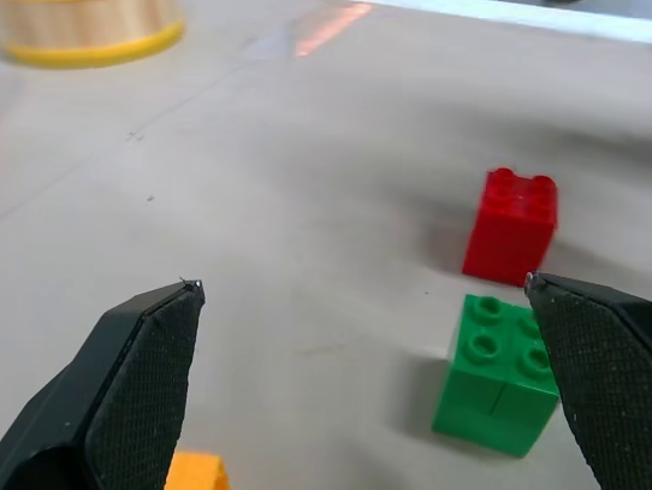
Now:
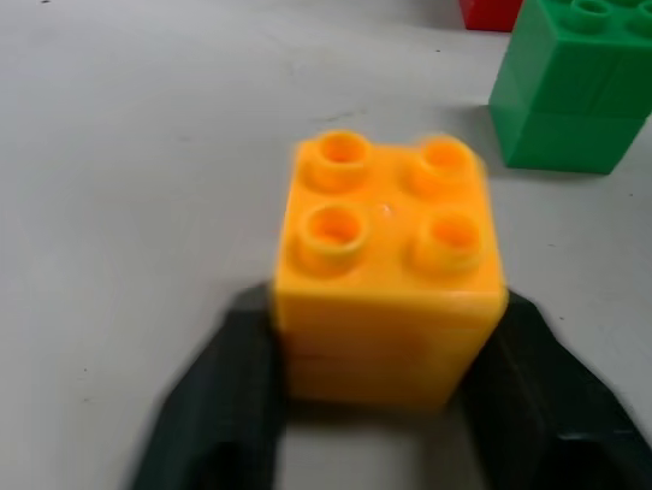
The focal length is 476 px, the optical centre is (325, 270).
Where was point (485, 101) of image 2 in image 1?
[444, 355]
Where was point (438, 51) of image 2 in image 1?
[426, 294]
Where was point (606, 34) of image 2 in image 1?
[496, 366]
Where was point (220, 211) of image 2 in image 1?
[195, 425]
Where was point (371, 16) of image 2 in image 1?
[384, 249]
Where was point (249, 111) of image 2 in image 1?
[251, 334]
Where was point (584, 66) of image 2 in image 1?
[476, 385]
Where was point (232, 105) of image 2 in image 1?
[241, 326]
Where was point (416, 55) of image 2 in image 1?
[405, 297]
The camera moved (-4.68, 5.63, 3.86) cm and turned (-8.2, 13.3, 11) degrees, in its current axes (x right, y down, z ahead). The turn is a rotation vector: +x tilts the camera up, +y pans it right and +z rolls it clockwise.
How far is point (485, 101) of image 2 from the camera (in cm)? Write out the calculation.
In image 1: (444, 355)
Lens distortion: small
Corrected for the turn = (444, 355) rotated by (8.2, -13.3, -11) degrees = (338, 272)
Disparity in y = 272 - 101 = 171 px
Pixels from centre = 272 - 270 = 2 px
Depth = (focal length * move down - pixels from centre * move ahead) / disparity = (476 * 5.63 - 2 * 3.86) / 171 = (2679.88 - 7.72) / 171 = 2672.16 / 171 = 15.6 cm
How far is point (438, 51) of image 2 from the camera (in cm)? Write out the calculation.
In image 1: (426, 294)
Lens distortion: small
Corrected for the turn = (426, 294) rotated by (8.2, -13.3, -11) degrees = (311, 217)
Disparity in y = 217 - 51 = 166 px
Pixels from centre = 217 - 270 = -53 px
Depth = (focal length * move down - pixels from centre * move ahead) / disparity = (476 * 5.63 - (-53) * 3.86) / 166 = (2679.88 - (-204.58)) / 166 = 2884.46 / 166 = 17.4 cm
